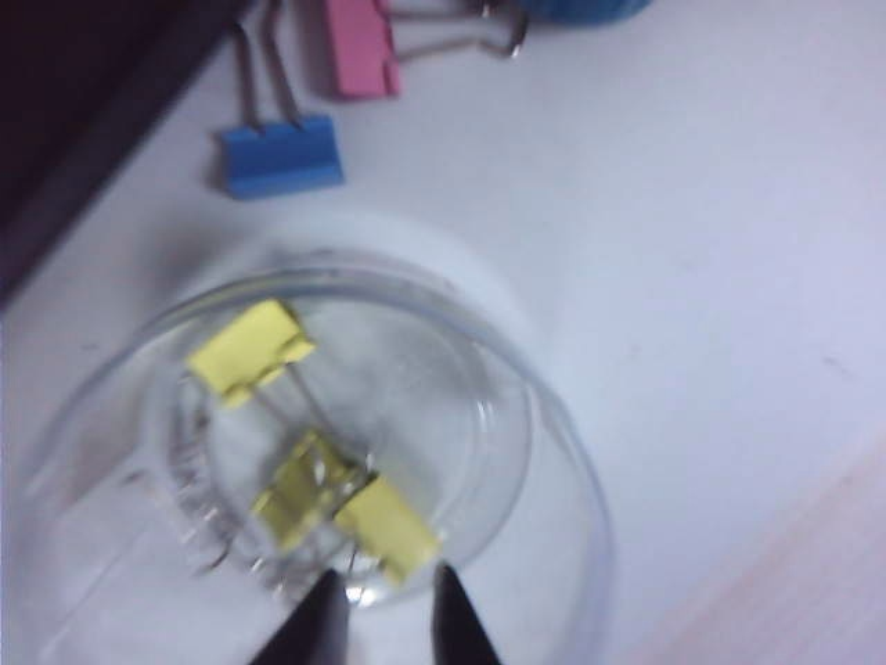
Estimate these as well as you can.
Q: in the gripper frame, how should the end effector translate to align with the yellow clip seen at x=244, y=356 (cm)? Return JSON. Positive means right and down.
Answer: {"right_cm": -4.1, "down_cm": -0.3}
How much approach distance remains between the fingertips and the pink clip seen at x=367, y=69 (cm)? Return JSON.
Answer: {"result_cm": 8.9}
How should I move — left/right, up/down — so the gripper aims at the pink clip seen at x=367, y=69 (cm)? Return JSON. Use signs: + is right and down.
Answer: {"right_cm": -1.1, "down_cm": -6.2}
How far must you still advance to be level with the yellow clip seen at x=244, y=356 (cm)? Return JSON.
Answer: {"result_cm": 6.2}
